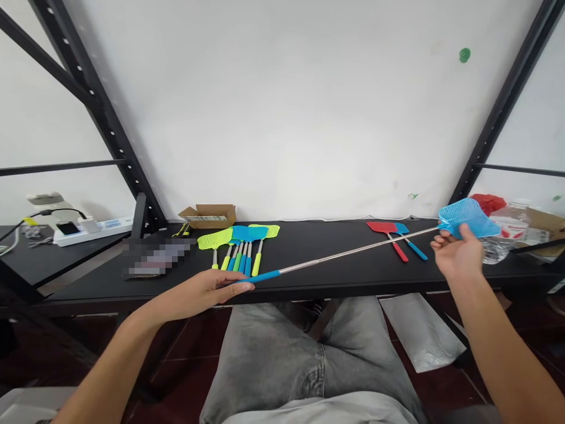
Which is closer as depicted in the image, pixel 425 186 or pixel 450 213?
pixel 450 213

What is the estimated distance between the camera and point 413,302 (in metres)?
0.920

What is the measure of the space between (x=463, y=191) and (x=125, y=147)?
3.851 feet

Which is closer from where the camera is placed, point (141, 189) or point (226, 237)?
point (226, 237)

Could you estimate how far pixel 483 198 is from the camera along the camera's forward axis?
61.0 cm

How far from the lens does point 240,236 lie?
0.622 meters

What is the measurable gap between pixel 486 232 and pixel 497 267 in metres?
0.335

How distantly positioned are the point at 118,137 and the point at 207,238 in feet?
1.492

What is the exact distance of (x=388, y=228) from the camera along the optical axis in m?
0.624

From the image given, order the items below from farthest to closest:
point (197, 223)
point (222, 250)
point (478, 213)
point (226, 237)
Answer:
point (197, 223)
point (226, 237)
point (222, 250)
point (478, 213)

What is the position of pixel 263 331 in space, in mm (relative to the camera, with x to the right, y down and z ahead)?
(-41, 374, 461)

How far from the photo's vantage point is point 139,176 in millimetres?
707

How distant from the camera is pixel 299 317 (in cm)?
81.6

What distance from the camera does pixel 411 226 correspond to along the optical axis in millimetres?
716

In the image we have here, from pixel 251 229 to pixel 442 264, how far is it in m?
0.536

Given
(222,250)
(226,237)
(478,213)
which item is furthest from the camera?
(226,237)

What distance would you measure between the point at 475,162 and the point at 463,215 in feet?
1.609

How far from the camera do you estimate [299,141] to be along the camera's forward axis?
634mm

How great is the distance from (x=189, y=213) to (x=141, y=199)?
14.5 centimetres

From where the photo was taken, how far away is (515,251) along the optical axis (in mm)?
446

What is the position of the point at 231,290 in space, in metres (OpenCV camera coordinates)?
(-0.074, 0.157, 0.304)

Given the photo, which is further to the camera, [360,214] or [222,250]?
[360,214]

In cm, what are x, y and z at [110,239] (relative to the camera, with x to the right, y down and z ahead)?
(-49.6, 10.7, 66.4)
